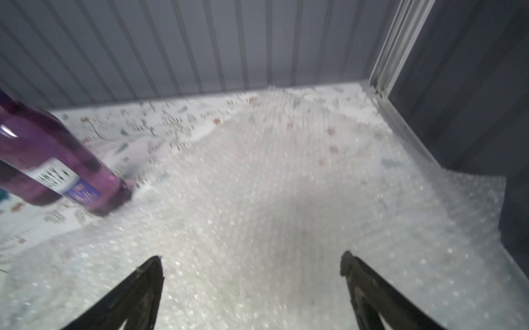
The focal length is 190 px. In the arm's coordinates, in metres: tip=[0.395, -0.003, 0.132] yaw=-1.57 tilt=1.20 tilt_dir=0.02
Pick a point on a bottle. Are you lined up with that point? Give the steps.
Bottle: at (41, 149)
Spot straight below the gripper: (264, 302)
Gap right in the picture ≈ -0.197 m
Gap up in the picture ≈ 0.093 m
Picture right, in the arm's axes = (cos(yaw), sin(yaw)) = (cos(-1.57), sin(-1.57)) = (0.001, -1.000)
Picture up, in the arm's axes = (-sin(yaw), cos(yaw)) = (1.000, 0.001)
Move = gap right × picture right + gap up × picture up = -0.197 × (0.001, -1.000) + 0.093 × (1.000, 0.001) = (0.093, 0.197) m
Target = tip + move = (0.395, -0.003) + (0.093, 0.197) = (0.488, 0.194) m
Distance to move = √(0.093² + 0.197²) = 0.218 m
Lined up (within 0.02 m)? 0.218 ≥ 0.02, so no
